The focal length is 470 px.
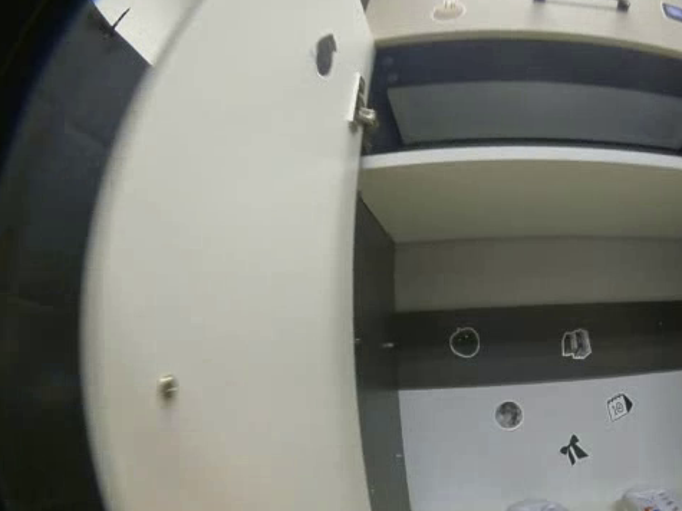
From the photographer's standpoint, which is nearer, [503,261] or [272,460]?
[272,460]

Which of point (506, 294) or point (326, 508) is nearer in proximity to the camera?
point (326, 508)

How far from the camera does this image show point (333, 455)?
0.320 m

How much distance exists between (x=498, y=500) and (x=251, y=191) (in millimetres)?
556

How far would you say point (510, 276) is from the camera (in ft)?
1.912

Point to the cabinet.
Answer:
[553, 193]

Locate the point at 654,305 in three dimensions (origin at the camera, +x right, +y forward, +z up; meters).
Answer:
(0.438, 0.532, -0.069)

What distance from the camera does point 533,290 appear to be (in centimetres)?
57.2

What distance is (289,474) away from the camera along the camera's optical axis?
0.822 feet

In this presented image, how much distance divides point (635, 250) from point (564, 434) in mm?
323

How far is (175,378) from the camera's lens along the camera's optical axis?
0.178 metres

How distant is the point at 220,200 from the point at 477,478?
537mm

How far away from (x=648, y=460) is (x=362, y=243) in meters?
0.533

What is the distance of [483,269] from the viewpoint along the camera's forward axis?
0.592 metres

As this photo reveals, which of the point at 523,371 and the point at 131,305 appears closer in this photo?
the point at 131,305

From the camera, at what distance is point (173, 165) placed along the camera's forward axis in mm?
185

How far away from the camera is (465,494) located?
52.8 centimetres

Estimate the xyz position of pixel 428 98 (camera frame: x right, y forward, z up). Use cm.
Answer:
(8.9, 52.5, 21.9)
